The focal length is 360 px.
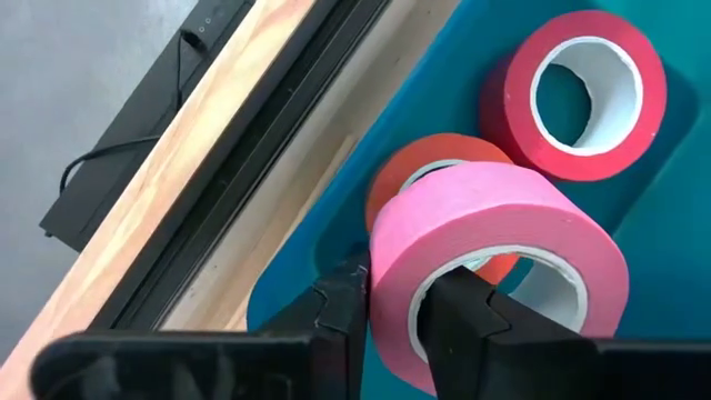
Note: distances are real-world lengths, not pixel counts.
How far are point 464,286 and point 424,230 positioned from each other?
0.01m

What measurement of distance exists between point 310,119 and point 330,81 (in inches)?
0.72

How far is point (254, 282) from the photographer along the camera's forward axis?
0.15 meters

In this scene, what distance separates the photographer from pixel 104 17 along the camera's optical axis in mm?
956

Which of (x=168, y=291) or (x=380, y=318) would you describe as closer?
(x=380, y=318)

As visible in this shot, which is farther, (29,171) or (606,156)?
(29,171)

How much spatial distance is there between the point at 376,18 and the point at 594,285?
117 mm

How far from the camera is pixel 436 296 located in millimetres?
79

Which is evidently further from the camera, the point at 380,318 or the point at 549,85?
the point at 549,85

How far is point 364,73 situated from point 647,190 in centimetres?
13.7

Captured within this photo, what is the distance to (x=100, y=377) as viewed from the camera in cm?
3.5

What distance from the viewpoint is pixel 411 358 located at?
92mm

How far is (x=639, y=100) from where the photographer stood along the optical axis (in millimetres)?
131

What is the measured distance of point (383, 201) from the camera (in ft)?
0.42

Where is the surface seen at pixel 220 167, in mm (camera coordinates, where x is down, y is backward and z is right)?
(-14, -137, -52)

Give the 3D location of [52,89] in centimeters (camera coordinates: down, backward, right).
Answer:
(-30.7, -96.0, -82.4)

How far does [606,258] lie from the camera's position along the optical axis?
0.08 m
